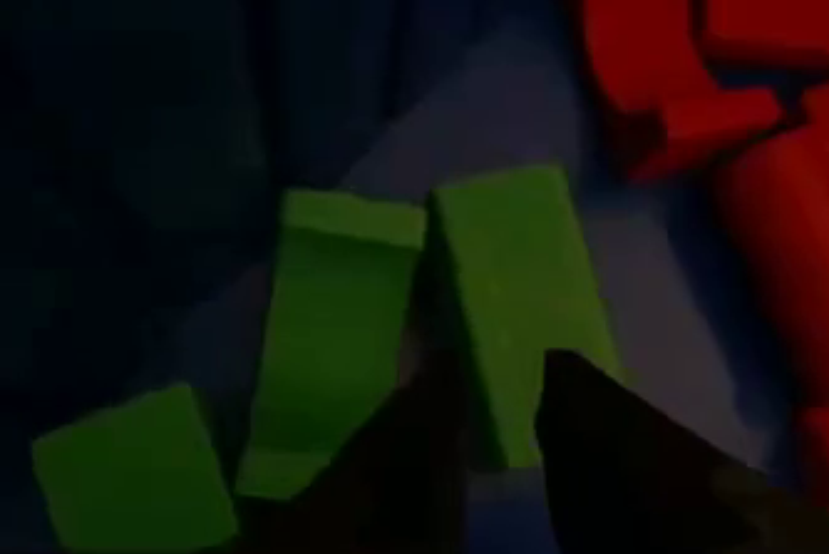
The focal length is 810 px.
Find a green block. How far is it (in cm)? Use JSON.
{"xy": [122, 465], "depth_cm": 15.1}
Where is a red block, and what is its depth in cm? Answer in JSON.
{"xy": [807, 11], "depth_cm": 21.0}
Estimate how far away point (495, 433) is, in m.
0.169
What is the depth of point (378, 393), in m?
0.177
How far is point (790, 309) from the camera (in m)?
0.200
